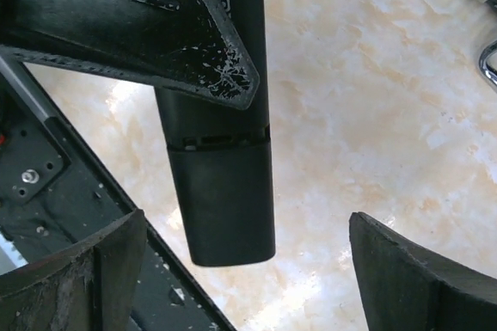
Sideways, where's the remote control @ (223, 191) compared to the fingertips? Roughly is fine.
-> Left: 9 millimetres
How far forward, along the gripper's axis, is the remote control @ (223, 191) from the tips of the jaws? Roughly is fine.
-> 7 millimetres
